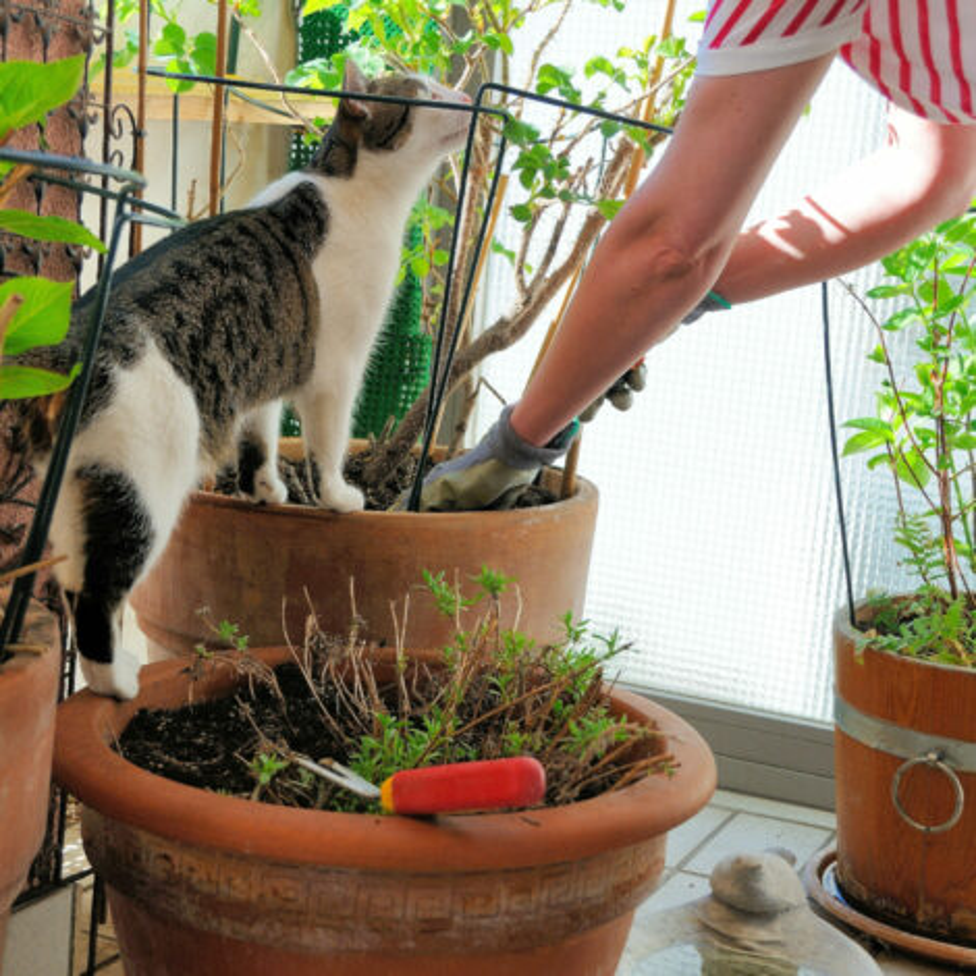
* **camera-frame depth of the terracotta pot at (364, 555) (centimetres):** 147.9
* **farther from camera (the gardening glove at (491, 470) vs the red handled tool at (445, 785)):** gardening glove
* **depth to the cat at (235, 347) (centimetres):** 142.9
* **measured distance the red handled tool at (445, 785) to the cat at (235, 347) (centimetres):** 44.3
